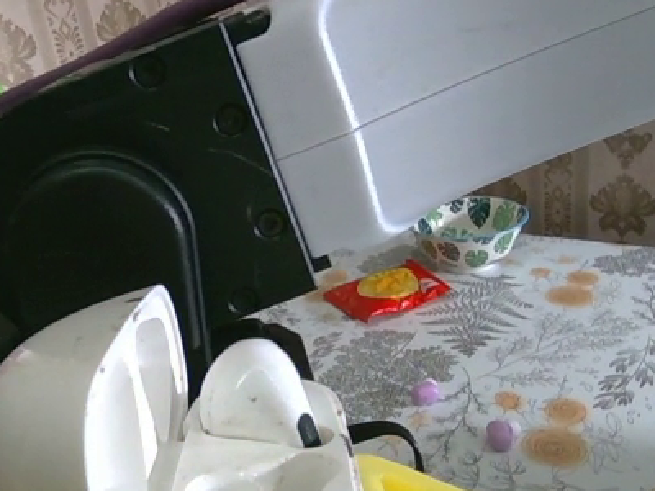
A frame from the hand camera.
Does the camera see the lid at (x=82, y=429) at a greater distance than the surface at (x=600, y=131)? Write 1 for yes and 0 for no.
0
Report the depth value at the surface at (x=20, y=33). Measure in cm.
56.8
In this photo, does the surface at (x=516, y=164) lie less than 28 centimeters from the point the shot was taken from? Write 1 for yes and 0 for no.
1
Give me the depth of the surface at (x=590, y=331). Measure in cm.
55.7
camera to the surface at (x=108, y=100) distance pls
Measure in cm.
11.5
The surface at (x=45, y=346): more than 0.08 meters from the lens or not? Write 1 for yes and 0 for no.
0
